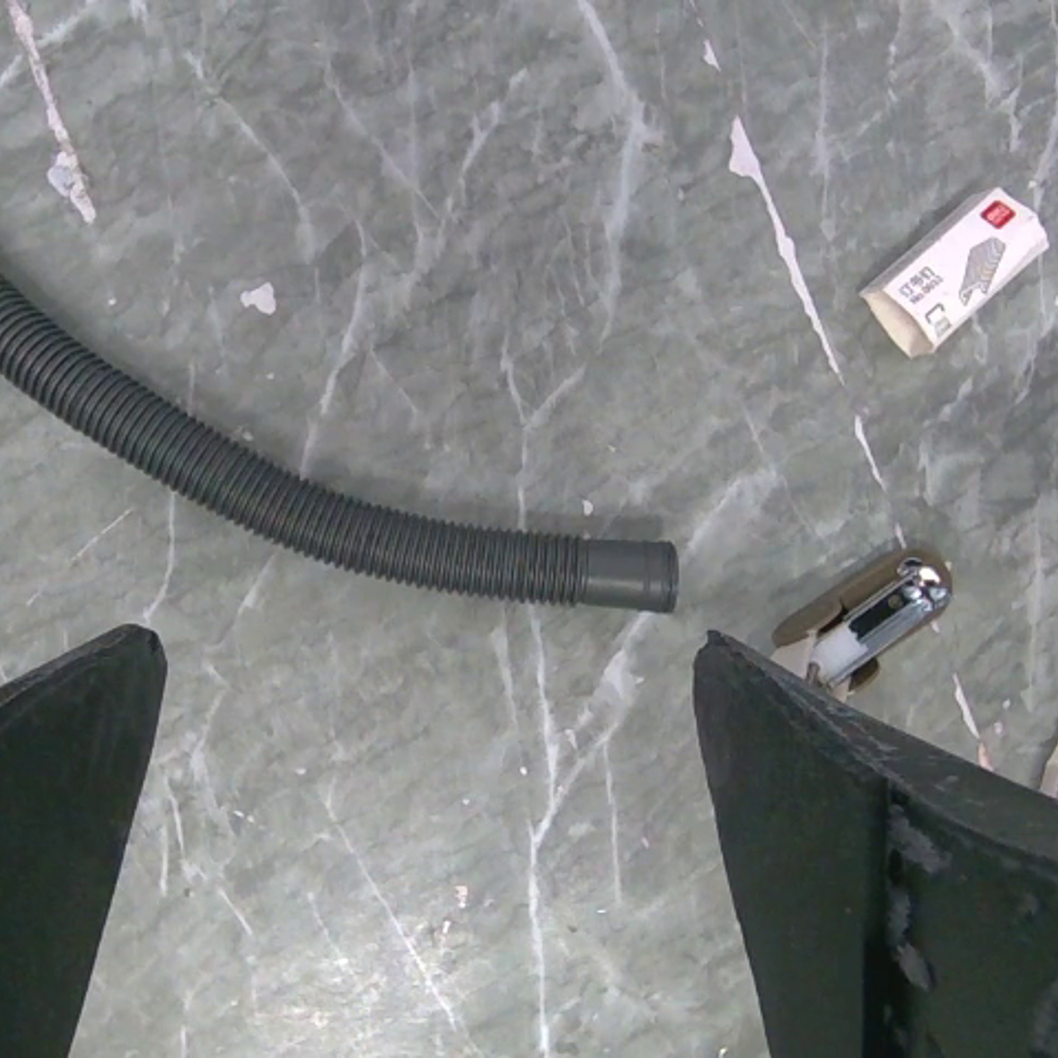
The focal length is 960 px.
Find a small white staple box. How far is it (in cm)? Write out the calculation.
Location: (988, 241)
Endpoints: (928, 236), (985, 300)
Size in pixels = sqrt((985 - 928)^2 + (300 - 236)^2) = 86 px
Physical size: about 2.9 cm
Distance = focal length * physical size / size in pixels = 960 * 2.9 / 86 = 32.4 cm
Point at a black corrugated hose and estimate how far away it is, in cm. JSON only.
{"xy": [525, 567], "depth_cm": 31.5}
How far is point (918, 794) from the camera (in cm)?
8.3
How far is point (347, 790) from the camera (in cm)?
33.8
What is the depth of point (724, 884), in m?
0.340
